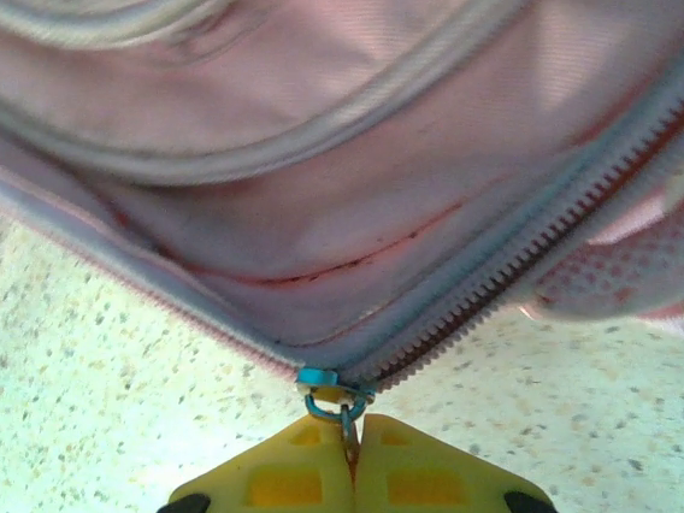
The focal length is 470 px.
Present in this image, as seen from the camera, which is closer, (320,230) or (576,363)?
(320,230)

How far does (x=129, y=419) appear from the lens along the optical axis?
0.176 m

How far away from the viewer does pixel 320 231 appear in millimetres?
129

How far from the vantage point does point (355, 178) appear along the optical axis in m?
0.129

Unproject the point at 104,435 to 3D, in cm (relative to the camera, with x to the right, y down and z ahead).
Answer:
(-9.0, 6.8, 17.8)

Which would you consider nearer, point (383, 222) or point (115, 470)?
point (383, 222)

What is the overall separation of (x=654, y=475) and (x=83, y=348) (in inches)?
8.02

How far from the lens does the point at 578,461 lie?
149 mm

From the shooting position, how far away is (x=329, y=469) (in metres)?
0.069

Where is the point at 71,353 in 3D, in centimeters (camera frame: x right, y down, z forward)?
(-10.4, 3.7, 18.0)

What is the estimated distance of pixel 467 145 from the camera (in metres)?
0.125

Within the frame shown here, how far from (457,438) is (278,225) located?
0.304 feet

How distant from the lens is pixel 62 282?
0.594ft

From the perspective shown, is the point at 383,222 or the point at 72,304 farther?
the point at 72,304

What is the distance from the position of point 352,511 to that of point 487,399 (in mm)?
107

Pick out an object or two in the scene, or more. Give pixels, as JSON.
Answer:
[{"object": "teal slider", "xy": [332, 387]}, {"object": "zipper", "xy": [540, 257]}]

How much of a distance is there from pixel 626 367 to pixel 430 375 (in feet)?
0.204

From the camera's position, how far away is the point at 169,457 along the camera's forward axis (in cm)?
17.3
